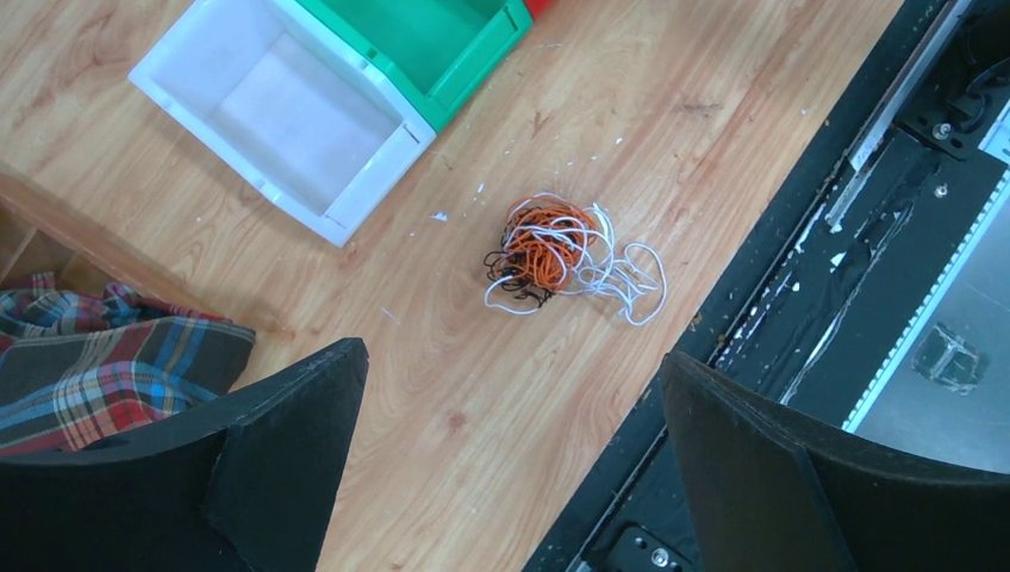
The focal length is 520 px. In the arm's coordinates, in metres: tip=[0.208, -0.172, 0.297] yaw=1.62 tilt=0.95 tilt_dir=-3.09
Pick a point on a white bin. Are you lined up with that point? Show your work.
White bin: pixel (285, 101)
Where the gripper would land if lowered vertically: (519, 340)
Gap right in the image ≈ -0.205 m
Gap up in the image ≈ 0.200 m
Image right, in the arm's axes = (cos(yaw), sin(yaw)) = (cos(1.62), sin(1.62)) = (-0.049, 0.999)
Image up, in the arm's axes = (-sin(yaw), cos(yaw)) = (-0.999, -0.049)
Move = gap right × image right + gap up × image up = -0.205 × (-0.049, 0.999) + 0.200 × (-0.999, -0.049) = (-0.190, -0.215) m
Goal = tip + move = (0.208, -0.172) + (-0.190, -0.215) = (0.018, -0.387) m
Length of the move = √((-0.190)² + (-0.215)²) = 0.287 m
Lined up (within 0.02 m)? 0.287 ≥ 0.02, so no
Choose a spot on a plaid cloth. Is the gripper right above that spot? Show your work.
Plaid cloth: pixel (117, 358)
Where the gripper would land if lowered vertically: (519, 340)
Gap right in the image ≈ -0.247 m
Gap up in the image ≈ -0.014 m
Image right, in the arm's axes = (cos(yaw), sin(yaw)) = (cos(1.62), sin(1.62)) = (-0.049, 0.999)
Image up, in the arm's axes = (-sin(yaw), cos(yaw)) = (-0.999, -0.049)
Move = gap right × image right + gap up × image up = -0.247 × (-0.049, 0.999) + (-0.014) × (-0.999, -0.049) = (0.026, -0.246) m
Goal = tip + move = (0.208, -0.172) + (0.026, -0.246) = (0.234, -0.418) m
Length of the move = √(0.026² + (-0.246)²) = 0.247 m
Lined up (within 0.02 m)? 0.247 ≥ 0.02, so no
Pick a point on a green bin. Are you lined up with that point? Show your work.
Green bin: pixel (436, 42)
Where the gripper would land if lowered vertically: (519, 340)
Gap right in the image ≈ -0.077 m
Gap up in the image ≈ 0.255 m
Image right, in the arm's axes = (cos(yaw), sin(yaw)) = (cos(1.62), sin(1.62)) = (-0.049, 0.999)
Image up, in the arm's axes = (-sin(yaw), cos(yaw)) = (-0.999, -0.049)
Move = gap right × image right + gap up × image up = -0.077 × (-0.049, 0.999) + 0.255 × (-0.999, -0.049) = (-0.251, -0.089) m
Goal = tip + move = (0.208, -0.172) + (-0.251, -0.089) = (-0.043, -0.261) m
Length of the move = √((-0.251)² + (-0.089)²) = 0.266 m
Lined up (within 0.02 m)? 0.266 ≥ 0.02, so no
